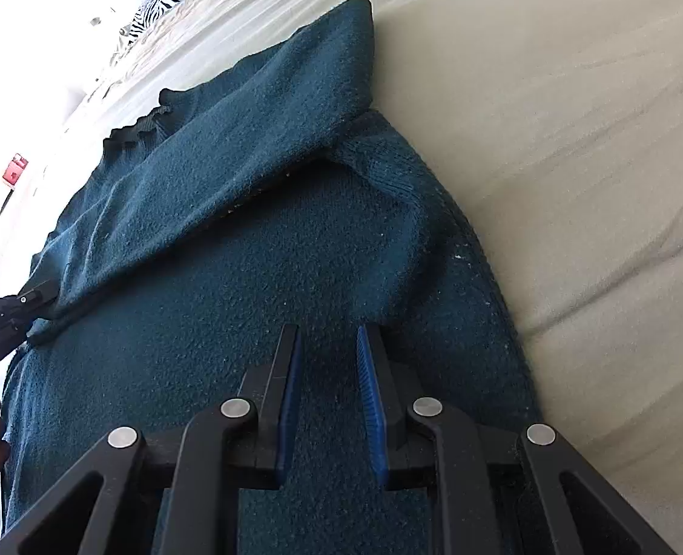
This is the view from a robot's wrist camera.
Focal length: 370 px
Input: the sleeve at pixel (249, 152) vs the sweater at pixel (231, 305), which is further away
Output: the sleeve
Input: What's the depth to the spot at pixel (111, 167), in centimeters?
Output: around 38.4 cm
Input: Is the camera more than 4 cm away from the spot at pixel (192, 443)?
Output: yep
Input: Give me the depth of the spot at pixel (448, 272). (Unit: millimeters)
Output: around 132 mm
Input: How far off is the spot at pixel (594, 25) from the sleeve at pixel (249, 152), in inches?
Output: around 8.9 in
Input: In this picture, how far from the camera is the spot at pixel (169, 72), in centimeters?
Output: around 51.1 cm
